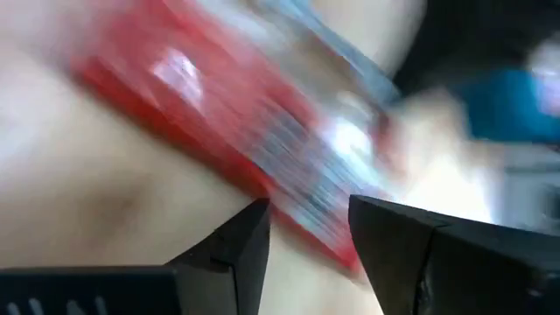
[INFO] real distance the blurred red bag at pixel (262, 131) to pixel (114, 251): 0.067 m
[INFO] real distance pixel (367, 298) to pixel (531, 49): 0.138 m
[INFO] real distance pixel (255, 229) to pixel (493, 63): 0.127 m
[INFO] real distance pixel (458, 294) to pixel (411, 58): 0.118 m
